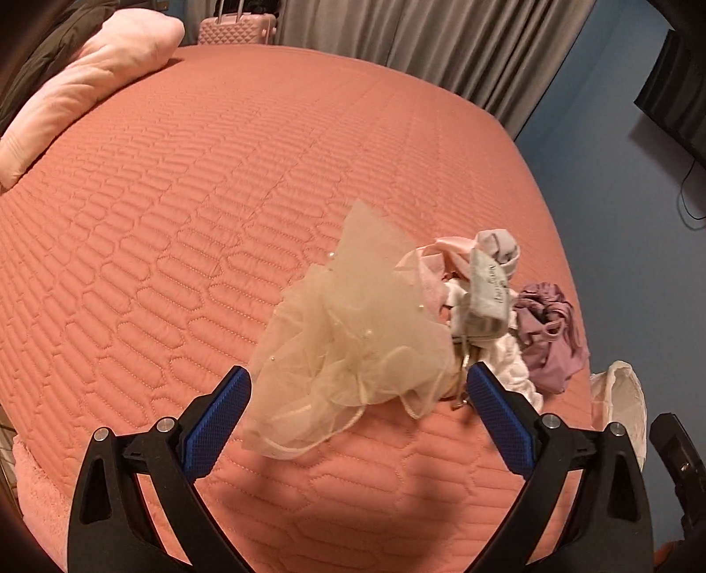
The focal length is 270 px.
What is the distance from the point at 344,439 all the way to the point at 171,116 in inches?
21.72

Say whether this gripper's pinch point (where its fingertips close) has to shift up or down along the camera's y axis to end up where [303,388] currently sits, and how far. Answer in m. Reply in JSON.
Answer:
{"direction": "down", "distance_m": 0.029}

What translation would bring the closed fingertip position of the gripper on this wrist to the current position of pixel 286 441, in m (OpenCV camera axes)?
(-0.043, 0.060, 0.012)

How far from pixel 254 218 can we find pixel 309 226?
0.056 meters

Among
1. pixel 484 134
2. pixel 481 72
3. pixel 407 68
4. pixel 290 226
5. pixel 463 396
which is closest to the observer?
pixel 463 396

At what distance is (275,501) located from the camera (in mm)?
128

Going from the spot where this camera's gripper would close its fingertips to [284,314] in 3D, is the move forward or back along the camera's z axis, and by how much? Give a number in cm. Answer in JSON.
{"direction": "forward", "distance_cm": 6.3}

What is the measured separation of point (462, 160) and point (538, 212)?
0.193 meters

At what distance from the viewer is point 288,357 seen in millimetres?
165

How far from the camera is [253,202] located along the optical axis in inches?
10.20

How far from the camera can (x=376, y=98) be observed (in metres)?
0.532

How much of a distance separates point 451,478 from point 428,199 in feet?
1.037

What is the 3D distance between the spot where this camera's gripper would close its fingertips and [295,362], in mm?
52

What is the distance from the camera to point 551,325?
185 mm

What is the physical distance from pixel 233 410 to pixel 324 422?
0.242ft

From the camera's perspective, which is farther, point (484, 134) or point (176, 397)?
point (484, 134)

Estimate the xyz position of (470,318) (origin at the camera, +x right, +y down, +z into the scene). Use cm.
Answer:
(8.6, 2.4, 19.1)

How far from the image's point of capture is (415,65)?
1.100 metres

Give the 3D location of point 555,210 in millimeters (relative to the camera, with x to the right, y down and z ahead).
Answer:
(985, -378, 1038)

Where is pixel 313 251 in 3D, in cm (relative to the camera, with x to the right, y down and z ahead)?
(-3.9, -3.2, 24.4)

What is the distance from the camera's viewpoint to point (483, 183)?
1.383ft

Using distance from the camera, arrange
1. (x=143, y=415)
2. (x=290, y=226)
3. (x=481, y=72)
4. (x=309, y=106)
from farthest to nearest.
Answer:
(x=481, y=72) > (x=309, y=106) > (x=290, y=226) > (x=143, y=415)

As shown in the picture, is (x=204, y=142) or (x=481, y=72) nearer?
(x=204, y=142)

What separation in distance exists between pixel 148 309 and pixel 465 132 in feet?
2.394

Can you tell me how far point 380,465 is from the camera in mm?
159

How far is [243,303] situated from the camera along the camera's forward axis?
19.9cm

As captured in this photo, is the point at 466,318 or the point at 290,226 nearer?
the point at 466,318
